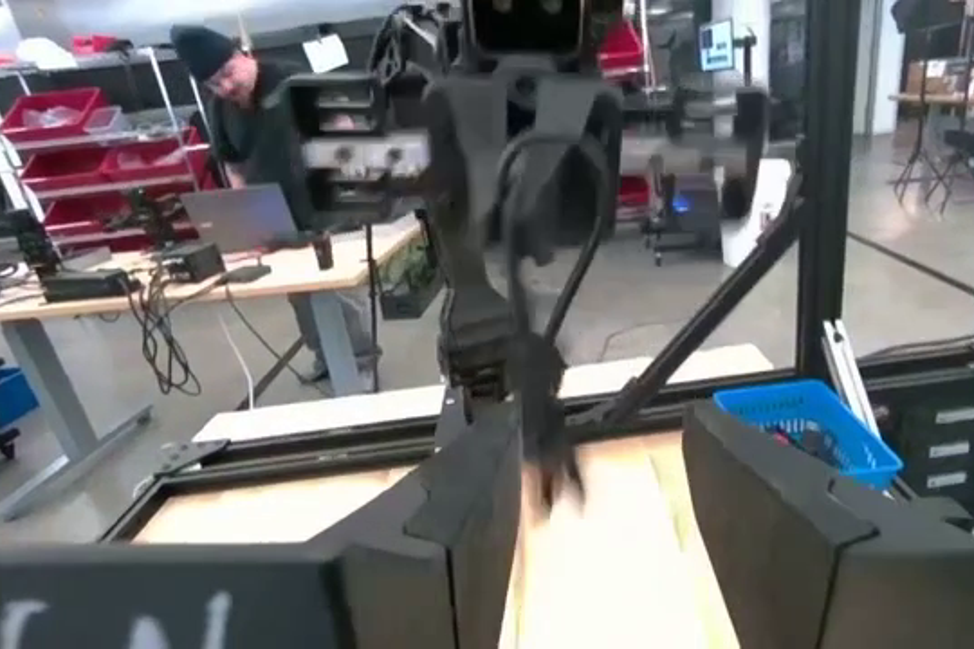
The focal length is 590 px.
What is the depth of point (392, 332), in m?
3.032
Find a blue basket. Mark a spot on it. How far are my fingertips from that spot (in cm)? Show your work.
Where the fingertips would meet: pixel (609, 431), depth ≈ 11.0 cm
Blue basket: pixel (792, 404), depth ≈ 59.9 cm
Forward = object depth − fingertip depth = 59.9 − 11.0 = 48.9 cm
Right of the fingertips ≈ 23.5 cm
Down from the fingertips ≈ 5.8 cm
Distance = √(forward² + right² + down²) = √(48.9² + 23.5² + 5.8²) = 54.6 cm
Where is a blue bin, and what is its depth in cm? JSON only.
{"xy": [6, 395], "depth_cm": 265.1}
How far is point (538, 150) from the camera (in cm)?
19.7
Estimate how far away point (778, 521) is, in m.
0.071
